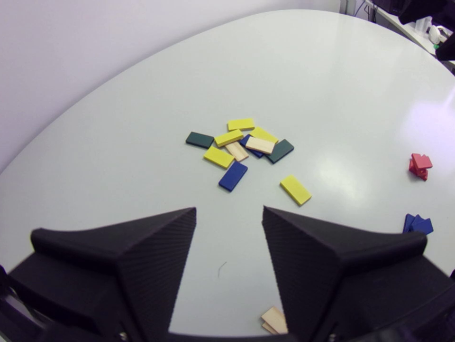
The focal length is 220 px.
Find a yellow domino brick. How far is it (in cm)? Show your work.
Pixel: (290, 184)
Edge pixels: (284, 178), (306, 201)
Size in the image = √((306 − 284)² + (201 − 178)²) = 32 px
Physical size ≈ 4.2 cm
Distance = focal length × physical size / size in the image = 220 × 4.2 / 32 = 28.9 cm
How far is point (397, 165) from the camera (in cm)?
27.0
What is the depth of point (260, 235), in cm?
24.6
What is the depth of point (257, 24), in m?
0.62
